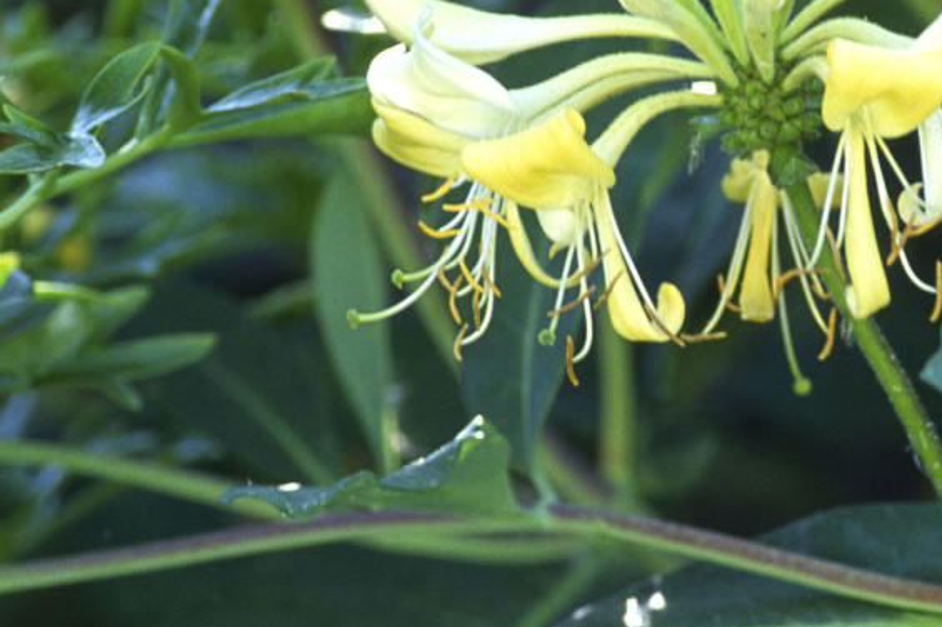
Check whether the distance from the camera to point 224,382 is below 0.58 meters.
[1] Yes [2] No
1

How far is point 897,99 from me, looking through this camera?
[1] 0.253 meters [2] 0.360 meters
1

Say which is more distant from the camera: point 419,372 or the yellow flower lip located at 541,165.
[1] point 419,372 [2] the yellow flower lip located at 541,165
1

